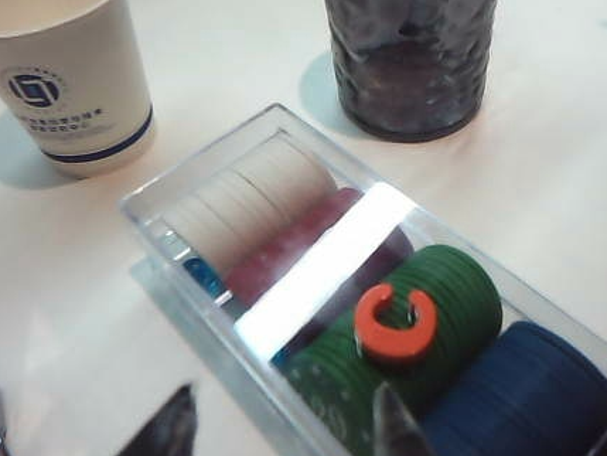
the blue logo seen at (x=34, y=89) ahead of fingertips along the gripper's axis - 0.17 m
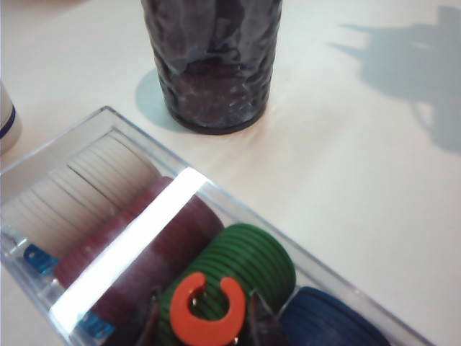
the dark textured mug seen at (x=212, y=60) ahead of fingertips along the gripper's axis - 0.11 m
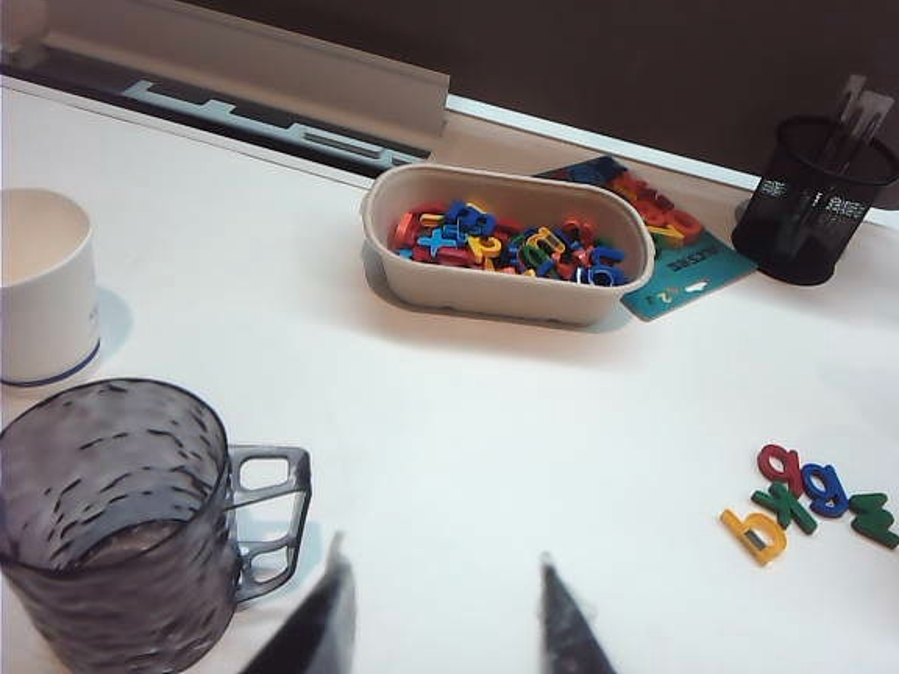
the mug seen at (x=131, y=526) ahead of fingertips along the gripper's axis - 0.15 m
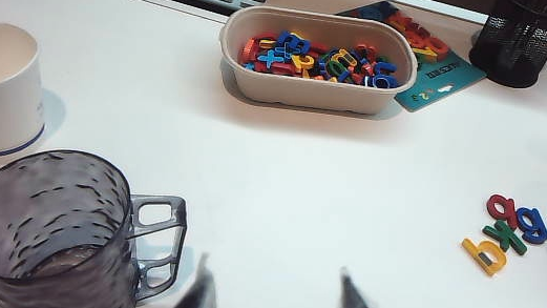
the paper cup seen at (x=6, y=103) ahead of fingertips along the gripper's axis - 0.21 m
